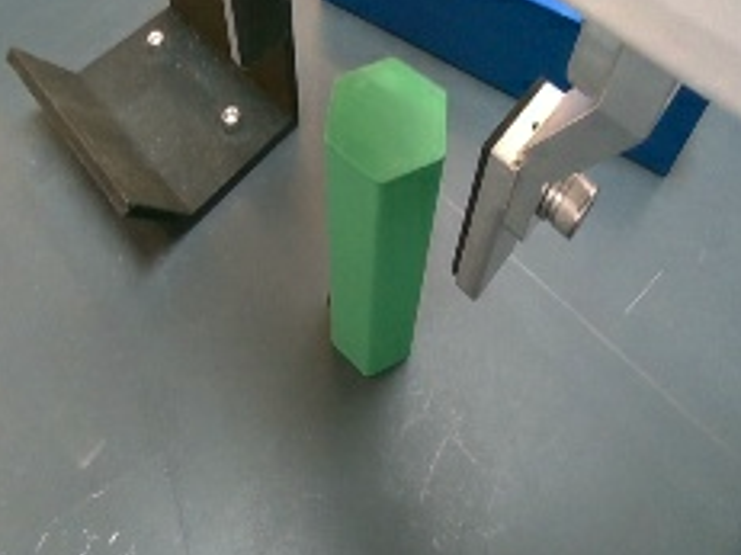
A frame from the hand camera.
width (the green peg):
1.3 inches
